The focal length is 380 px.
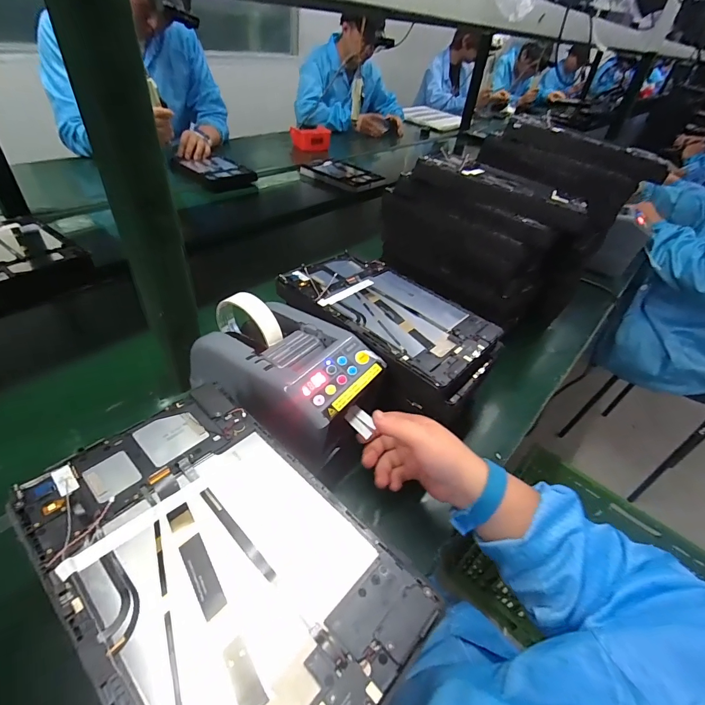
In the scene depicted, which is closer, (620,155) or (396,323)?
(396,323)

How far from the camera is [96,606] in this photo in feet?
0.667

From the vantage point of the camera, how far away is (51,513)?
0.235 m

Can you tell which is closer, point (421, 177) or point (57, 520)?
point (57, 520)

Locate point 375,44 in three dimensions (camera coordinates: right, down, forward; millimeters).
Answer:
(103, -1376, 1685)

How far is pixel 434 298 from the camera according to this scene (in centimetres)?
48.1

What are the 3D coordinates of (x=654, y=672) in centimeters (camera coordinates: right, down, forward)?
(15.8, 16.8, 19.7)

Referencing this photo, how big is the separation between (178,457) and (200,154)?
120.4cm

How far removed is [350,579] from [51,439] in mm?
403

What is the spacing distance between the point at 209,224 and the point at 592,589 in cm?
217.9

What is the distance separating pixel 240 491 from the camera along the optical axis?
0.260 metres

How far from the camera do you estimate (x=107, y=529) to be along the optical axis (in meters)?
0.234

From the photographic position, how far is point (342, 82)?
1839 millimetres

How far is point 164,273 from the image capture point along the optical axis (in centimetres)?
37.8

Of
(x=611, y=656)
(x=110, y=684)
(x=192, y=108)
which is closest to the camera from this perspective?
(x=110, y=684)

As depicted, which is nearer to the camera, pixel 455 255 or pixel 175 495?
pixel 175 495

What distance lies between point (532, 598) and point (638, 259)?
40.78 inches

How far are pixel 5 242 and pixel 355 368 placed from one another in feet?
2.547

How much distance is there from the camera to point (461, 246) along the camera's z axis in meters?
0.573

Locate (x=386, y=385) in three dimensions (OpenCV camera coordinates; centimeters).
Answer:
(3.7, 3.6, 41.1)

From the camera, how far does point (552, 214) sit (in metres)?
0.503

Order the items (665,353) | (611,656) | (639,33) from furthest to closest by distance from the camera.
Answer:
(639,33)
(665,353)
(611,656)

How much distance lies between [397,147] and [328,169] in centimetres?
88.9
